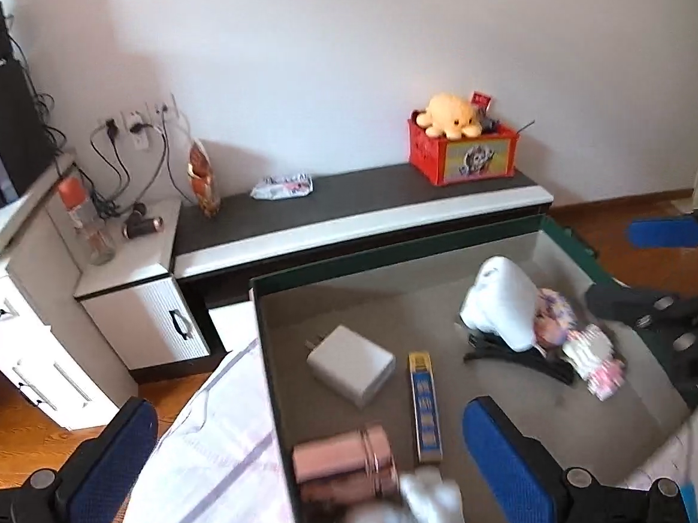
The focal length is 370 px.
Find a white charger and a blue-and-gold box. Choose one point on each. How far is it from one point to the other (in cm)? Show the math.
White charger: pixel (348, 363), depth ≈ 24.9 cm
Blue-and-gold box: pixel (425, 408), depth ≈ 21.6 cm
Offset across the image ≈ 5.2 cm
Depth offset = 24.9 − 21.6 = 3.3 cm
Straight-line distance = √(offset across the image² + depth offset²) = √(5.2² + 3.3²) = 6.2 cm
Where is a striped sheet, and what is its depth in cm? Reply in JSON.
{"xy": [208, 522], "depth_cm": 19.6}
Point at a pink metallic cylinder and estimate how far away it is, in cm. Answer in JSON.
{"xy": [342, 465], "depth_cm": 17.6}
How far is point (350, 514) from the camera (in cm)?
16.1
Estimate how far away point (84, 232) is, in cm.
85.9
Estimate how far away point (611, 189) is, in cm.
147.6
